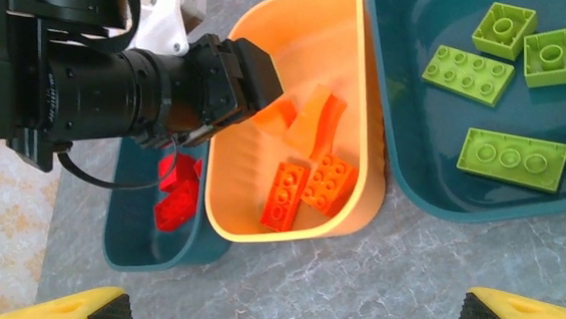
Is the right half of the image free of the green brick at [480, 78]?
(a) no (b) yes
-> a
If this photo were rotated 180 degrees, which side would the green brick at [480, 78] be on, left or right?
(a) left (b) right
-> a
